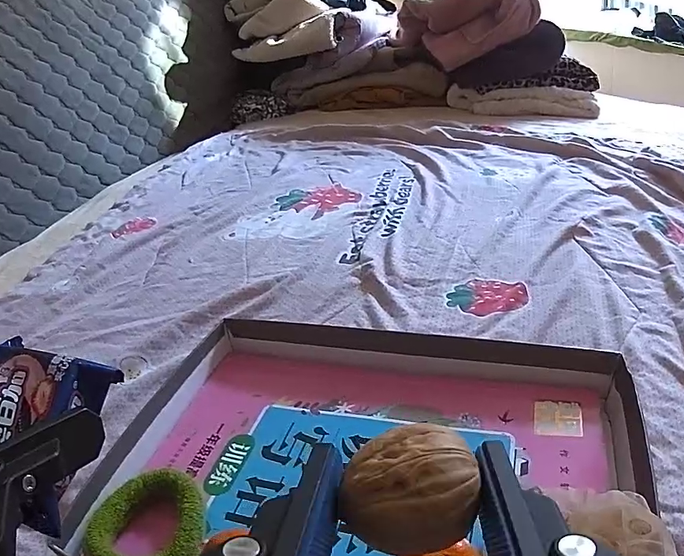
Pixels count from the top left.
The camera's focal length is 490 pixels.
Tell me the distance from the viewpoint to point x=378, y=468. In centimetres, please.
It's roughly 10 cm from the lens.
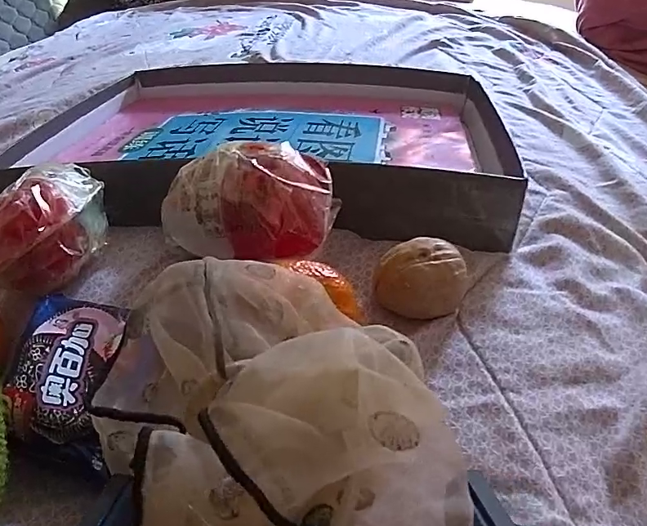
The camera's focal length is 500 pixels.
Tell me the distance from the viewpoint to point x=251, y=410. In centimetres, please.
It's roughly 9 cm from the lens.
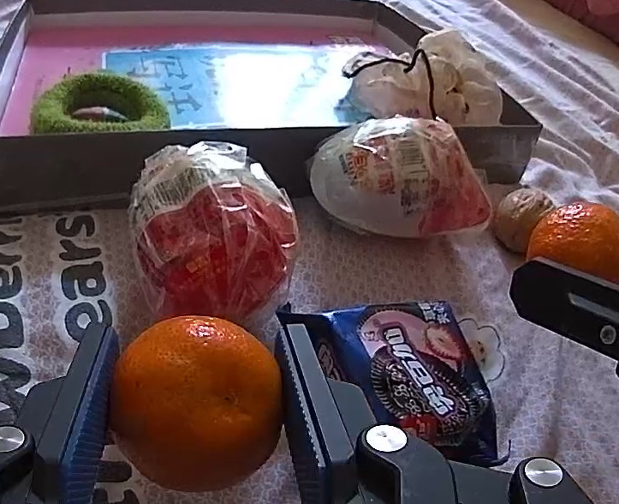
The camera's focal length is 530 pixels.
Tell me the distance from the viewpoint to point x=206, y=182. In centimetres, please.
It's roughly 16 cm from the lens.
